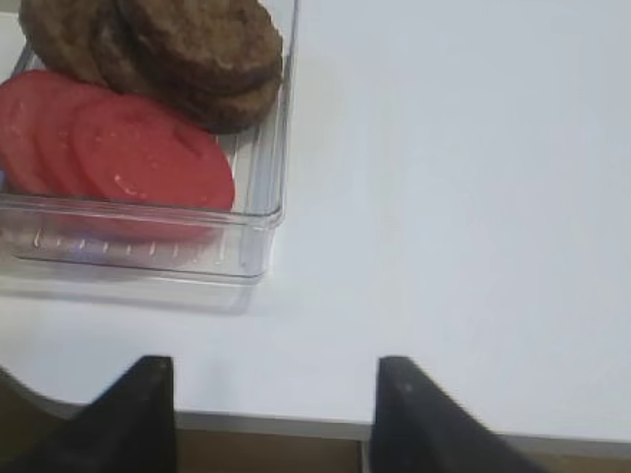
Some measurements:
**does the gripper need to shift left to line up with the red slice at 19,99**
Yes

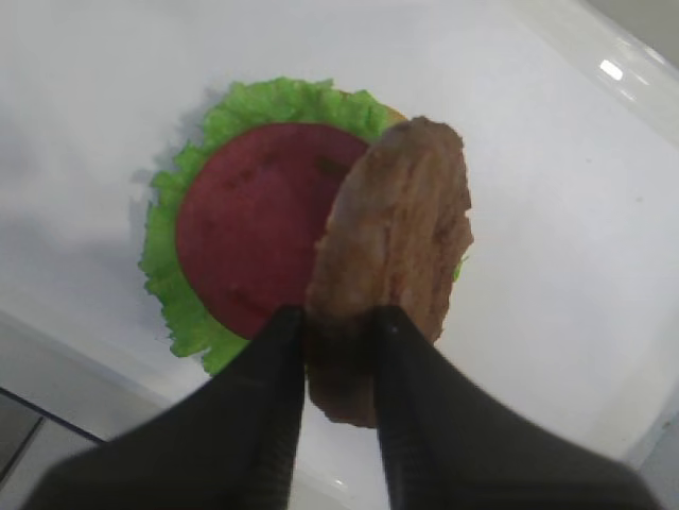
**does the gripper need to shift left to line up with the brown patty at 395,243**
No

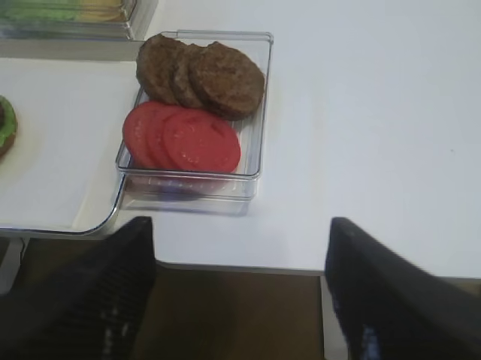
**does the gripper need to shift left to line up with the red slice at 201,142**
Yes

